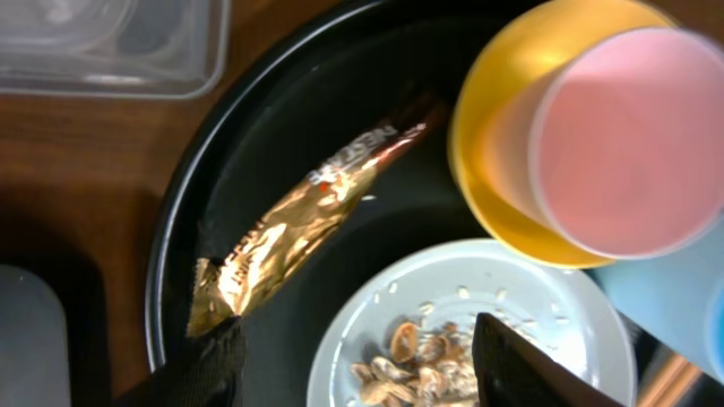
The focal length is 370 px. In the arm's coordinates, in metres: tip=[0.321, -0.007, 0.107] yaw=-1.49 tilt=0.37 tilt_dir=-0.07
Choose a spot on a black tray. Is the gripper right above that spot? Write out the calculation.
Black tray: at (315, 94)
Spot straight below the gripper: (348, 245)
Offset right in the image: about -0.018 m
Offset up in the image: about 0.083 m
Image right, in the arm's axes = (cos(yaw), sin(yaw)) = (cos(-1.49), sin(-1.49)) = (0.081, -0.997)
Image up, in the arm's axes = (-sin(yaw), cos(yaw)) = (0.997, 0.081)
Move = offset right * image right + offset up * image up = -0.018 * (0.081, -0.997) + 0.083 * (0.997, 0.081) = (0.081, 0.025) m
Goal = tip + move = (0.321, -0.007) + (0.081, 0.025) = (0.402, 0.018) m
Length of the move = sqrt(0.081^2 + 0.025^2) = 0.085 m
Lined up (within 0.02 m)? 0.085 >= 0.02, so no
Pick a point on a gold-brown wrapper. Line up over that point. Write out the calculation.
Gold-brown wrapper: at (234, 286)
Spot straight below the gripper: (348, 245)
Offset right in the image: about -0.055 m
Offset up in the image: about -0.014 m
Image right, in the arm's axes = (cos(yaw), sin(yaw)) = (cos(-1.49), sin(-1.49)) = (0.081, -0.997)
Image up, in the arm's axes = (-sin(yaw), cos(yaw)) = (0.997, 0.081)
Move = offset right * image right + offset up * image up = -0.055 * (0.081, -0.997) + (-0.014) * (0.997, 0.081) = (-0.018, 0.054) m
Goal = tip + move = (0.321, -0.007) + (-0.018, 0.054) = (0.303, 0.047) m
Length of the move = sqrt((-0.018)^2 + 0.054^2) = 0.057 m
Lined up before the move (within 0.02 m)? 0.057 >= 0.02, so no
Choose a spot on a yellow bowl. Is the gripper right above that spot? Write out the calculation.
Yellow bowl: at (563, 26)
Spot straight below the gripper: (348, 245)
Offset right in the image: about 0.090 m
Offset up in the image: about 0.105 m
Image right, in the arm's axes = (cos(yaw), sin(yaw)) = (cos(-1.49), sin(-1.49)) = (0.081, -0.997)
Image up, in the arm's axes = (-sin(yaw), cos(yaw)) = (0.997, 0.081)
Move = offset right * image right + offset up * image up = 0.090 * (0.081, -0.997) + 0.105 * (0.997, 0.081) = (0.112, -0.081) m
Goal = tip + move = (0.321, -0.007) + (0.112, -0.081) = (0.433, -0.088) m
Length of the move = sqrt(0.112^2 + (-0.081)^2) = 0.138 m
Lined up (within 0.02 m)? 0.138 >= 0.02, so no
